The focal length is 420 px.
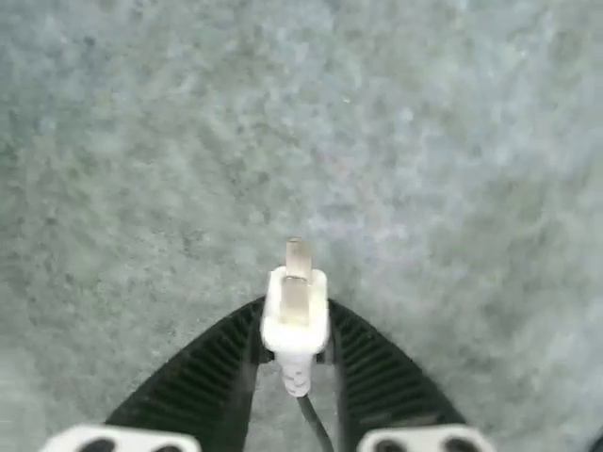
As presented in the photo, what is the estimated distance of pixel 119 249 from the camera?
14.4 centimetres

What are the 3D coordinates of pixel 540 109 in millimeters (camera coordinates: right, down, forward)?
(61, -31, 113)

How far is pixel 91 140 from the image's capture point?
0.128 metres

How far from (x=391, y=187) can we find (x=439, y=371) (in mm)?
74

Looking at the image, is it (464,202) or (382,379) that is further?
(464,202)

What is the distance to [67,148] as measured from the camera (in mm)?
129

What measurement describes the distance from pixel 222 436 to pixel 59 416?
0.146 m

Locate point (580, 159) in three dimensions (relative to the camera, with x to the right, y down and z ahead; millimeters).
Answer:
(75, -19, 118)

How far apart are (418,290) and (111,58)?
11.5 centimetres

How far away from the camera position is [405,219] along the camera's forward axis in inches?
5.13

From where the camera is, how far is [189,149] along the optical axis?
126 mm

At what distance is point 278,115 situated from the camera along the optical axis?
4.71 inches

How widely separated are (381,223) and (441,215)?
18 mm

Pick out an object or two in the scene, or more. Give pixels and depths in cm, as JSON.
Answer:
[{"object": "mat", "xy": [142, 142], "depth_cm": 12.6}]

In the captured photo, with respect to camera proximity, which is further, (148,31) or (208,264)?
(208,264)

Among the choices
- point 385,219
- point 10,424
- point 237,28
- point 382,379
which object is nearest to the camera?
point 382,379

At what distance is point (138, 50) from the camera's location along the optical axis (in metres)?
0.115

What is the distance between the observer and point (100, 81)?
0.120 m
